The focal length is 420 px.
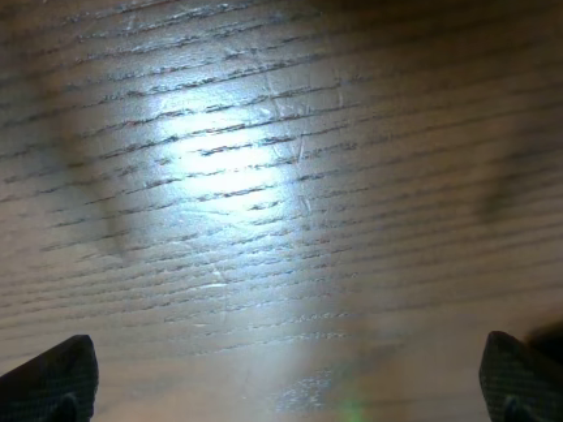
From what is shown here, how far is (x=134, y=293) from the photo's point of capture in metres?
0.118

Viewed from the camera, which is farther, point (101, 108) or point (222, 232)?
point (222, 232)

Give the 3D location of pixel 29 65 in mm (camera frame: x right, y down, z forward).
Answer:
(-45, -26, 76)

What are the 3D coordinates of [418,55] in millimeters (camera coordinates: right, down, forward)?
(26, -29, 79)

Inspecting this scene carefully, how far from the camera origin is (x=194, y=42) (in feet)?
0.246

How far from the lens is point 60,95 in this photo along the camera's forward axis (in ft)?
0.262

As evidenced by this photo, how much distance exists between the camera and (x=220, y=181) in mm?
95

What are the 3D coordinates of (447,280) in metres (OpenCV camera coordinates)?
(0.049, 0.020, 0.123)

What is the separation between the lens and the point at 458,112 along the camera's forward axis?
3.44 inches

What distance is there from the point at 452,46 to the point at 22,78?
79 millimetres

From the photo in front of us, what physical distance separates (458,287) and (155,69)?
0.337ft

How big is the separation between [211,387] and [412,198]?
10.4cm

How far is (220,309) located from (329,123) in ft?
0.219

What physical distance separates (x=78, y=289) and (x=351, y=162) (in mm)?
81

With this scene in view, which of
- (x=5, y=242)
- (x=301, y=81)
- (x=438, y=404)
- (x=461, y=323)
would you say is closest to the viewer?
(x=301, y=81)

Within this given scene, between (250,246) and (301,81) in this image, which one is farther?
(250,246)

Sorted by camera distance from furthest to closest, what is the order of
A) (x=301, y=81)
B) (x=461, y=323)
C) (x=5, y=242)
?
(x=461, y=323) → (x=5, y=242) → (x=301, y=81)

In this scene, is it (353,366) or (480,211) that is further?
(353,366)

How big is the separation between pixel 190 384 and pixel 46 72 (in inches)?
4.62

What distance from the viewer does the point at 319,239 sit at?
0.109m

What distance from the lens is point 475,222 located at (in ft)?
0.355

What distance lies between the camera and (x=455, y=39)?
77 mm

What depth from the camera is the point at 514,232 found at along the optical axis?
0.112 m
